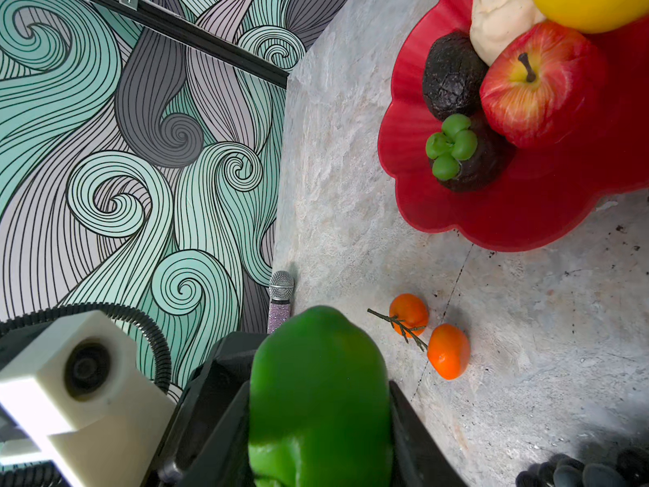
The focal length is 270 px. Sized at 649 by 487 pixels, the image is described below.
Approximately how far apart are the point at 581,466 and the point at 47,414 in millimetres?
276

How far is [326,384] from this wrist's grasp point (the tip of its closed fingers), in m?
0.026

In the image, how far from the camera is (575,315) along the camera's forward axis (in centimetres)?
20.0

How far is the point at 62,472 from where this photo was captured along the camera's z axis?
99 millimetres

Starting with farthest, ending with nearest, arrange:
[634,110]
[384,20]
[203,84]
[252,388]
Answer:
[203,84], [384,20], [634,110], [252,388]

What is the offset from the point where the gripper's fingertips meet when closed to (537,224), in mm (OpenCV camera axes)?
(148, -62, 94)

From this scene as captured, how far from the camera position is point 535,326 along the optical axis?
219 millimetres

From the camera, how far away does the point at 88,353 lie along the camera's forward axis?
107mm

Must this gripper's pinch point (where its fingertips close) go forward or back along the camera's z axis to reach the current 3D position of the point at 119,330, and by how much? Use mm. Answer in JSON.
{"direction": "forward", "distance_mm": 25}

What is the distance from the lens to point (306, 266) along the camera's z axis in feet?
1.728

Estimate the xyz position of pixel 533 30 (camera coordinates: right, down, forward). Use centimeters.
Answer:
(13.7, -13.2, 18.1)

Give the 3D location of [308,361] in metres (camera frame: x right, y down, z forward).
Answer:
(-0.004, 0.031, 0.076)

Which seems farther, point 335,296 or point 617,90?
point 335,296

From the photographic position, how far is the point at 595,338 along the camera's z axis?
0.624 ft

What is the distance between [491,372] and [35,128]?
0.778 metres

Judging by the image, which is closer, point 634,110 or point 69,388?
point 69,388

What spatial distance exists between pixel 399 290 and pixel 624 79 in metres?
0.242

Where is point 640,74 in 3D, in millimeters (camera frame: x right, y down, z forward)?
(204, -103, 179)

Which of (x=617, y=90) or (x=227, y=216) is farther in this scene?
(x=227, y=216)

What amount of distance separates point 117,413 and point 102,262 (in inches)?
21.53

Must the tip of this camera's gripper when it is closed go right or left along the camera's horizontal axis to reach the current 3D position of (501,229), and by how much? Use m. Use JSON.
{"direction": "right", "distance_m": 0.136}

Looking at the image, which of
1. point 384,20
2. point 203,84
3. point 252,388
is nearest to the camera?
point 252,388

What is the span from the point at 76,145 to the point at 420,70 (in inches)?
24.64

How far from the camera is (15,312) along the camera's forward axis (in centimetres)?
46.9

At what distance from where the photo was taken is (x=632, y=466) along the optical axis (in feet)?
0.506

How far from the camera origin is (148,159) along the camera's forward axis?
58.4 centimetres

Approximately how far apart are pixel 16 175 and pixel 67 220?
9.9 centimetres
